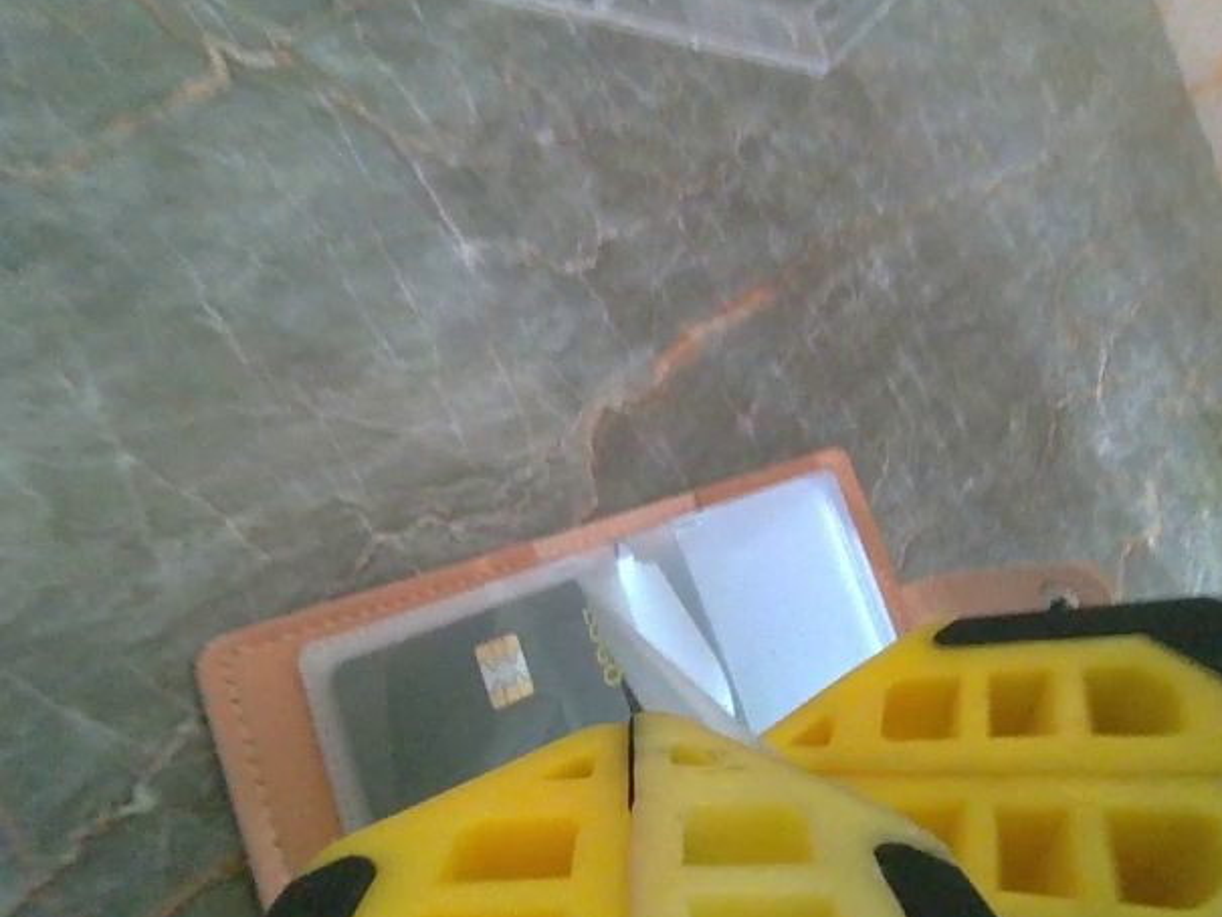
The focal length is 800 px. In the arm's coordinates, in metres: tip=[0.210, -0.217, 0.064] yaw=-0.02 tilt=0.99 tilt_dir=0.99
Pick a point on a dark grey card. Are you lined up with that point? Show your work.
Dark grey card: at (453, 705)
Going straight down, the gripper lands at: (449, 754)
Error right in the image ≈ 0.000 m
Error up in the image ≈ 0.008 m
Image right, in the arm's axes = (cos(yaw), sin(yaw)) = (cos(-0.02), sin(-0.02)) = (1.000, -0.020)
Image up, in the arm's axes = (-sin(yaw), cos(yaw)) = (0.020, 1.000)
Move = error right × image right + error up × image up = 0.000 × (1.000, -0.020) + 0.008 × (0.020, 1.000) = (0.000, 0.008) m
New position = tip + move = (0.210, -0.217) + (0.000, 0.008) = (0.210, -0.209) m
Length of the move = √(0.000² + 0.008²) = 0.008 m
Lined up (within 0.02 m)? 0.008 < 0.02, so yes
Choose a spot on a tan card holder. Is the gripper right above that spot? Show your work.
Tan card holder: at (253, 687)
Going straight down, the gripper lands at: (449, 754)
Error right in the image ≈ -0.032 m
Error up in the image ≈ 0.009 m
Image right, in the arm's axes = (cos(yaw), sin(yaw)) = (cos(-0.02), sin(-0.02)) = (1.000, -0.020)
Image up, in the arm's axes = (-sin(yaw), cos(yaw)) = (0.020, 1.000)
Move = error right × image right + error up × image up = -0.032 × (1.000, -0.020) + 0.009 × (0.020, 1.000) = (-0.032, 0.010) m
New position = tip + move = (0.210, -0.217) + (-0.032, 0.010) = (0.178, -0.207) m
Length of the move = √((-0.032)² + 0.010²) = 0.034 m
Lined up (within 0.02 m)? 0.034 ≥ 0.02, so no
